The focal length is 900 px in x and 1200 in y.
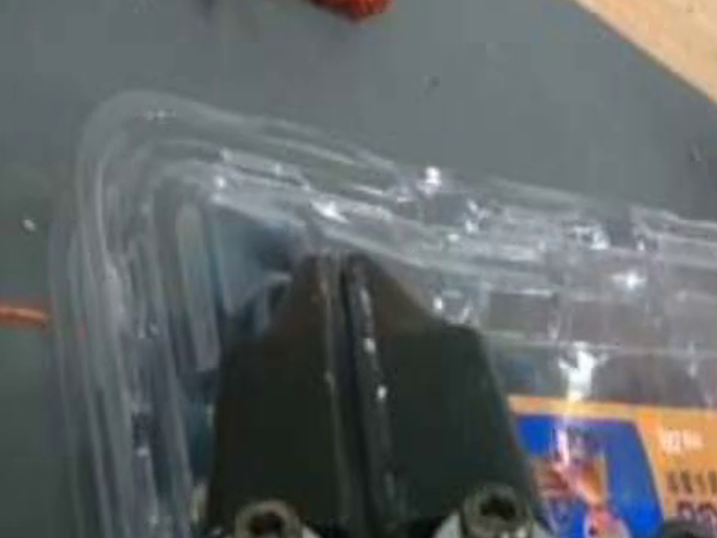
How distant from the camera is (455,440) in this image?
111 millimetres

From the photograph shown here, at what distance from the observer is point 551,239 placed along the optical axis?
246 mm

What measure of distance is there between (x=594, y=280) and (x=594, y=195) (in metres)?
0.066

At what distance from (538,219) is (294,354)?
141 millimetres

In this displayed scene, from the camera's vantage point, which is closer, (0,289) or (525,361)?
(0,289)

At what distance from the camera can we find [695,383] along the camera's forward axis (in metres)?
0.234

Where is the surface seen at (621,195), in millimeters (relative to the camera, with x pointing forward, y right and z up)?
(312, 87, 19)

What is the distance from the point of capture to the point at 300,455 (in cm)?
11.1

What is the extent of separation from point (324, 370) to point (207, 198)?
0.241ft

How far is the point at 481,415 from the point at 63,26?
112 mm

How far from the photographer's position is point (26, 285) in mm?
146

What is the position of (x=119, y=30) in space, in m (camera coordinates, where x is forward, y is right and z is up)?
(0.190, -0.052, 0.039)

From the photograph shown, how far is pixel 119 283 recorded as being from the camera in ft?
0.521

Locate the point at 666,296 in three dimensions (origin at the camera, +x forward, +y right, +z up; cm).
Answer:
(25.2, 8.2, -0.6)

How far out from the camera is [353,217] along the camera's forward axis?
0.218 meters

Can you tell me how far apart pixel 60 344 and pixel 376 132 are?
4.38 inches

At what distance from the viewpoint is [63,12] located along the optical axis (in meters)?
0.182

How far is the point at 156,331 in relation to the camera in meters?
0.161

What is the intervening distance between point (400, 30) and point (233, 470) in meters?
0.178
